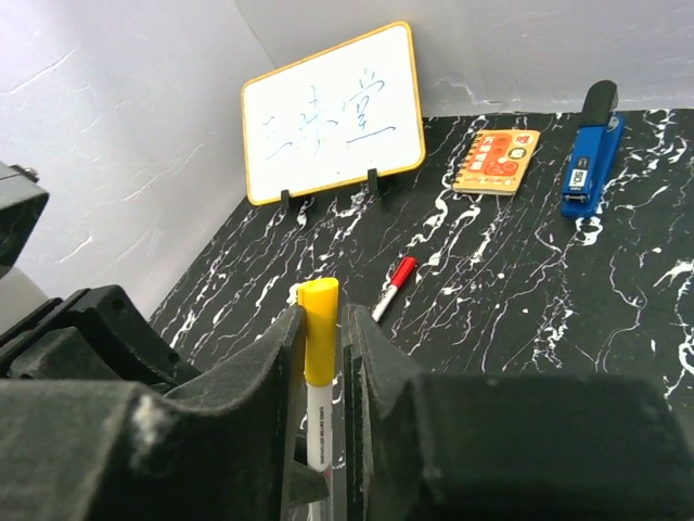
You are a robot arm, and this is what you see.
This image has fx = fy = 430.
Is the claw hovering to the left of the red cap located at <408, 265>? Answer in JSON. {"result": true}
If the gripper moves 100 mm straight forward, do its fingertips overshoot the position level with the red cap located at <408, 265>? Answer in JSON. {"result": false}
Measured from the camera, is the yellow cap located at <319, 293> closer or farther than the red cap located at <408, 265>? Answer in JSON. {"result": "closer"}
